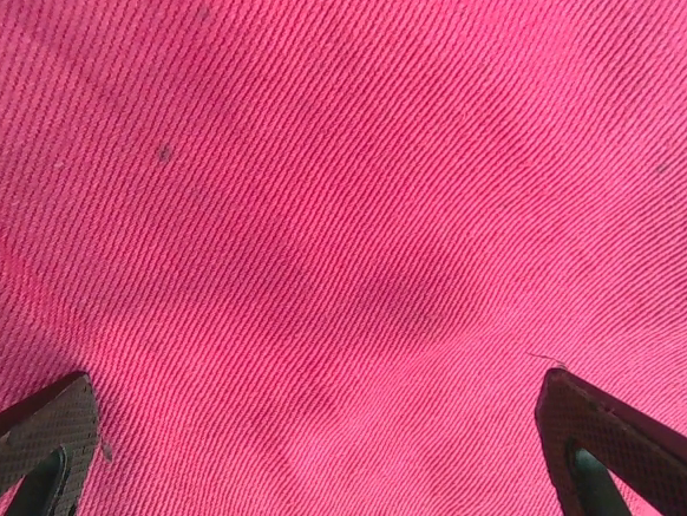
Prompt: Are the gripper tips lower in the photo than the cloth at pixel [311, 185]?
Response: yes

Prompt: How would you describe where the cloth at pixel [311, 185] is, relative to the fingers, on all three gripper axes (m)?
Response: 0.001 left / 0.039 up / 0.019 forward

